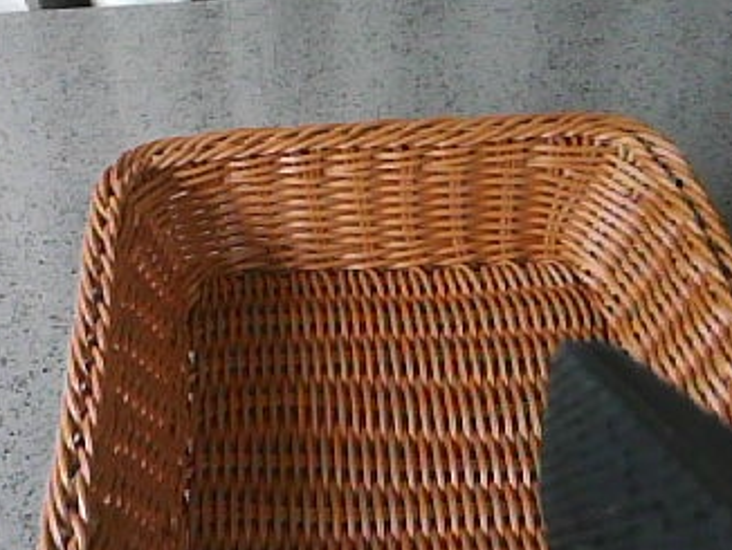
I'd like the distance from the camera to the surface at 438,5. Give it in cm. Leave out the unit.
66.1

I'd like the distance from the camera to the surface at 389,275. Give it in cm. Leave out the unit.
49.2

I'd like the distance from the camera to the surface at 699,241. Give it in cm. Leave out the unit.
43.2

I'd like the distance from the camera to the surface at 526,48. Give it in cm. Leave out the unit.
63.1

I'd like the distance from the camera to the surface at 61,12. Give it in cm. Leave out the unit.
65.5

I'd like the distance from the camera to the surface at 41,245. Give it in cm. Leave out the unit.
51.8

